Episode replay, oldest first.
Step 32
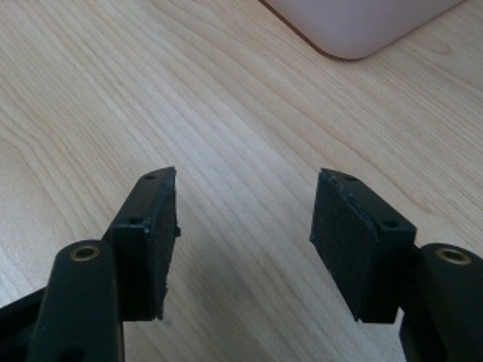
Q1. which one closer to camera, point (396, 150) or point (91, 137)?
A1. point (91, 137)

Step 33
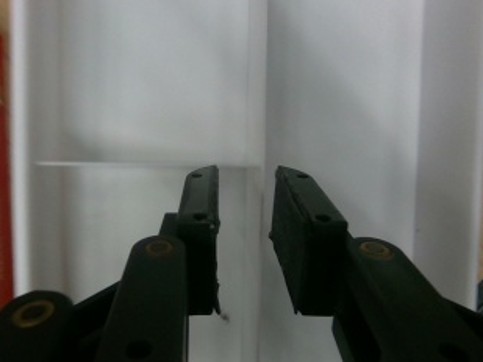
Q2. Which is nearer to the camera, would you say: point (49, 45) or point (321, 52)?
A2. point (49, 45)

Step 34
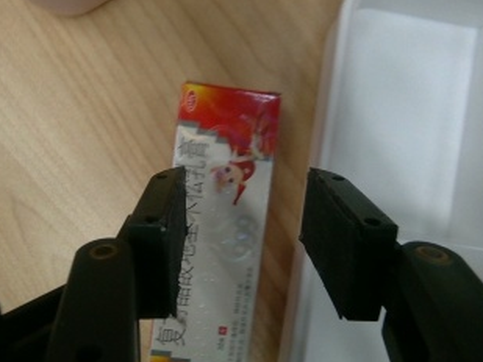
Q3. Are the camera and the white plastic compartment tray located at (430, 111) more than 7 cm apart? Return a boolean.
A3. true

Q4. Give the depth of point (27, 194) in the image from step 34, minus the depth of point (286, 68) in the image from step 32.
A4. -3.4 cm

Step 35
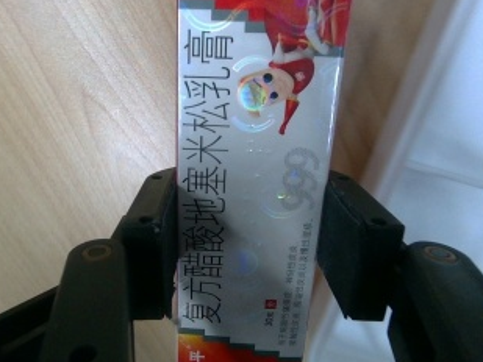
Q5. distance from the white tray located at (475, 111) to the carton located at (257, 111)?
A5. 12.0 cm

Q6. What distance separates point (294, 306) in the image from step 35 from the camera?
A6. 9.8 cm

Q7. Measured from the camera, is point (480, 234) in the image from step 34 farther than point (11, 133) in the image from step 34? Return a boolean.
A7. true

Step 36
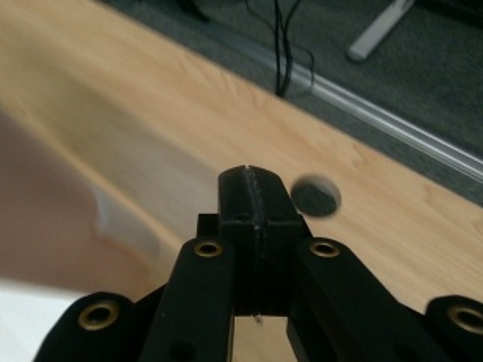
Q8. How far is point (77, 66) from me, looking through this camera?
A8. 41.2 cm

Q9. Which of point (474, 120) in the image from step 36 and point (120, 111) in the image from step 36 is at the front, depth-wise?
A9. point (120, 111) in the image from step 36

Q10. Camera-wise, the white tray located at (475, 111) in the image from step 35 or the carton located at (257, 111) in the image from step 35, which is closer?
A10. the carton

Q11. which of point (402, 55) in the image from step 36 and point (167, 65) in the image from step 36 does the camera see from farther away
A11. point (402, 55) in the image from step 36

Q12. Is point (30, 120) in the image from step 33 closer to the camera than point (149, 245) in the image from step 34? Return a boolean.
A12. false

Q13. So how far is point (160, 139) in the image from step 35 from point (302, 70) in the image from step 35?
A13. 8.6 cm

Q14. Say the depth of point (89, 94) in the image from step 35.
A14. 14.5 cm

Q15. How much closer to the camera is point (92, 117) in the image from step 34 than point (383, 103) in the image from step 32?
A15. 2.8 cm

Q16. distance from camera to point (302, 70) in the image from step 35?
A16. 8.3 cm

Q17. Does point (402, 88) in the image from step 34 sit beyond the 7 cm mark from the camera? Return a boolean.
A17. true

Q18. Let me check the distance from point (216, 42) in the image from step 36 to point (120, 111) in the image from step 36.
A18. 107.6 cm

